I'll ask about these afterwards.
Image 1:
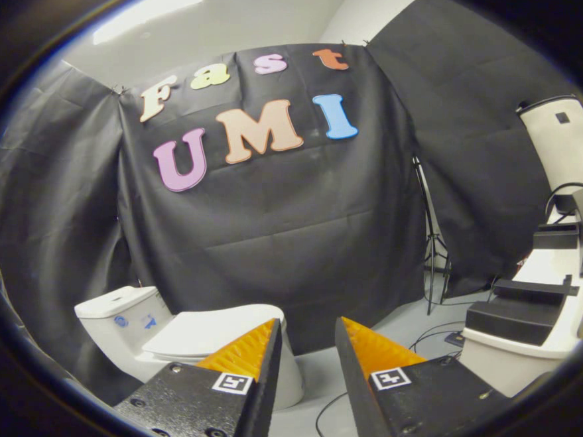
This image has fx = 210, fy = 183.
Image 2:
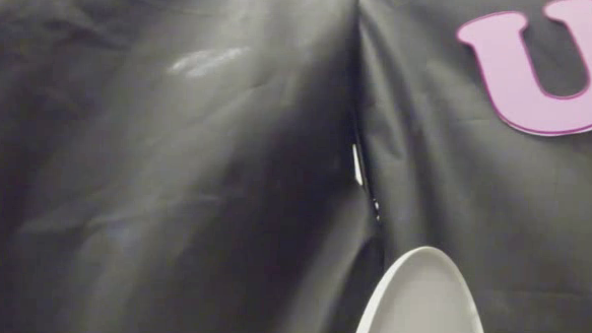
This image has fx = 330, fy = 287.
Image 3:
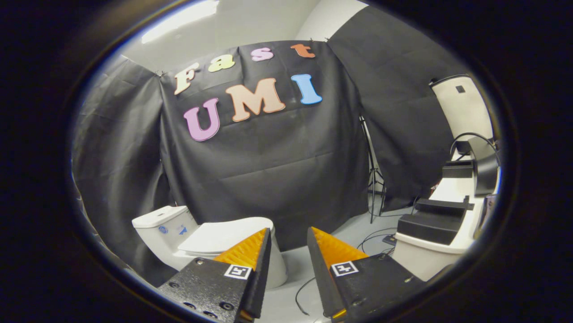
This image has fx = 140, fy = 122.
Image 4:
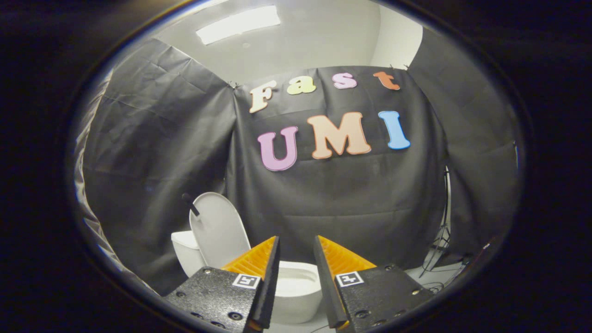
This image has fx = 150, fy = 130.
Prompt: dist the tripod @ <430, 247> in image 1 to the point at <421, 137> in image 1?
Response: 603 mm

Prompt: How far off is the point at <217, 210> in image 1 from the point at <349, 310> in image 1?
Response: 691 mm

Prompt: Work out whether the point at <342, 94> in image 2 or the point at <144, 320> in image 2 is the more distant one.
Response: The point at <342, 94> in image 2

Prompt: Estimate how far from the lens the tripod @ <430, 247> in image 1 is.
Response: 877 mm

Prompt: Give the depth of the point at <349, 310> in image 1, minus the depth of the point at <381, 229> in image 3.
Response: 177 mm

